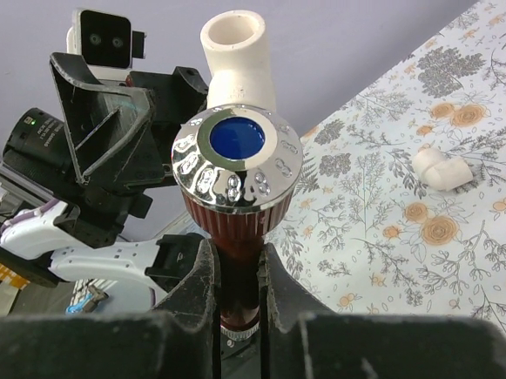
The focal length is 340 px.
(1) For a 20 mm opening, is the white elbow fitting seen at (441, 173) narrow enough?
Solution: no
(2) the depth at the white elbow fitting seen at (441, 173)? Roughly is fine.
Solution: 40 cm
